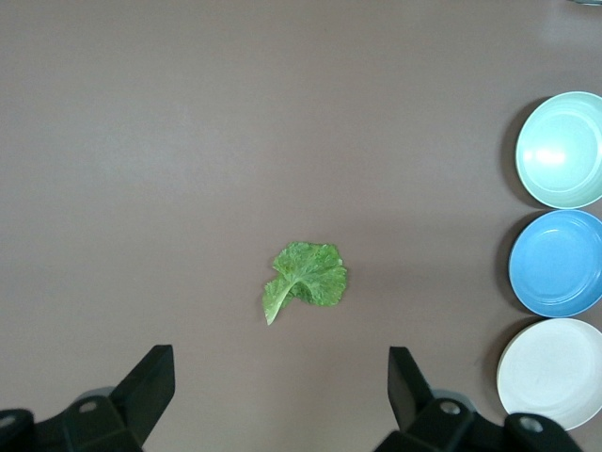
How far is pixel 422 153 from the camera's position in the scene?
636mm

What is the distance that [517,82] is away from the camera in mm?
627

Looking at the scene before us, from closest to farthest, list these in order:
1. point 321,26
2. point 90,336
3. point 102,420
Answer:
point 102,420 → point 321,26 → point 90,336

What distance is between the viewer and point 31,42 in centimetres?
58.3

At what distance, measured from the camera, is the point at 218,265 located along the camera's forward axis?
644 mm

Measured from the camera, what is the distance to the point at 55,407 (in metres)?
0.663

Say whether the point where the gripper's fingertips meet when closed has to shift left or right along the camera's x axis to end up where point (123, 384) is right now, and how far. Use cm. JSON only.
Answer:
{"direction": "left", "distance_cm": 4.9}

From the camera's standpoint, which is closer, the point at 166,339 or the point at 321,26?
the point at 321,26

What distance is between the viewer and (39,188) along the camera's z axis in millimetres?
612

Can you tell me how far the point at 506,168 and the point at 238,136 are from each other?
47.5cm

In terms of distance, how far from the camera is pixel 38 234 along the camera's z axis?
62.2 centimetres

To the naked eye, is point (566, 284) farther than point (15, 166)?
Yes

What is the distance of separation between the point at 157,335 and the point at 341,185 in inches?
16.78

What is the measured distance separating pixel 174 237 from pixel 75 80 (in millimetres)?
301

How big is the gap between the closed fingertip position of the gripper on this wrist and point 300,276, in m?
0.472

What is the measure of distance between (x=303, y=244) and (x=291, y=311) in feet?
0.410

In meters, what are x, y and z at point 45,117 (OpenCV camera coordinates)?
(-0.428, -0.187, 0.598)

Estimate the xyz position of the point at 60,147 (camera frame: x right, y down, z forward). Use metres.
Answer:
(-0.407, -0.138, 0.605)

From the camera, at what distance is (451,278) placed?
0.667 m

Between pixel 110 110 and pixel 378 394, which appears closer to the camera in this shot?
pixel 110 110

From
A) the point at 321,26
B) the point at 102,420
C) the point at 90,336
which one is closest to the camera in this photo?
the point at 102,420

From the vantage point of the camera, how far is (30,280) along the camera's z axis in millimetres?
631

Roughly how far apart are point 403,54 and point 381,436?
27.70 inches

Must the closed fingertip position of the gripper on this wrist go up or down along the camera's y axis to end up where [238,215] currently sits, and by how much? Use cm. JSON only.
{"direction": "up", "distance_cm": 8.8}

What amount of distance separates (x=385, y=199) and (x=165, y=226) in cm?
38.7

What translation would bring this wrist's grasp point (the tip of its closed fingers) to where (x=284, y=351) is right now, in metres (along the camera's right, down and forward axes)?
(-0.025, 0.161, 0.506)

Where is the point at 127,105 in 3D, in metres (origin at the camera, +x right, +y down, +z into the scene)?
(-0.293, -0.206, 0.602)
